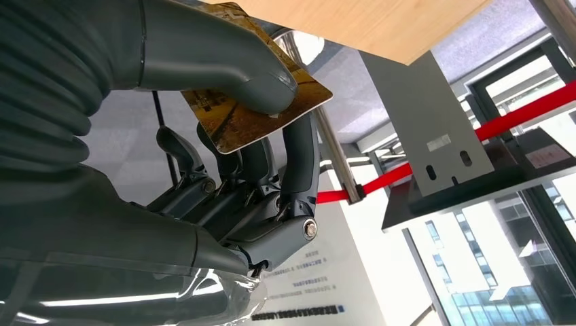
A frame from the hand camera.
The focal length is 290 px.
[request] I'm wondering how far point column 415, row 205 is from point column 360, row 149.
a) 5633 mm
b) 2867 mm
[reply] b)
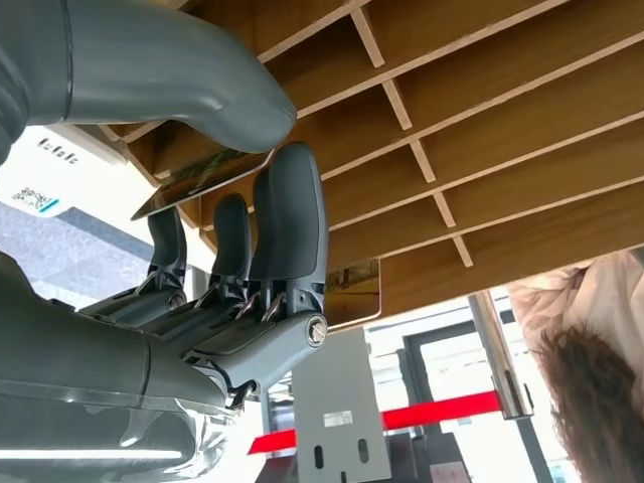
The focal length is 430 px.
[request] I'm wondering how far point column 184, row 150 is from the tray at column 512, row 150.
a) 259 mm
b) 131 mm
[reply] b)
